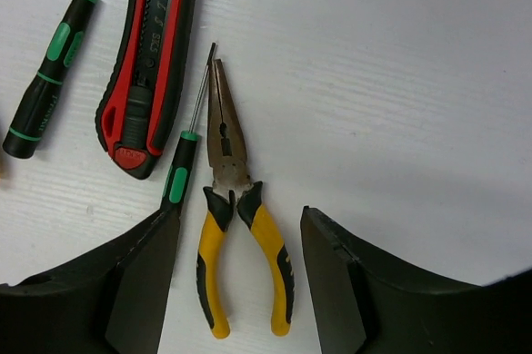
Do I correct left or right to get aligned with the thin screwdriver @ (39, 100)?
Left

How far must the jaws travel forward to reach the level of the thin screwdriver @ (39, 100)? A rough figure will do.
7 centimetres

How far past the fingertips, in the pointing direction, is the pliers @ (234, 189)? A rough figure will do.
4 centimetres

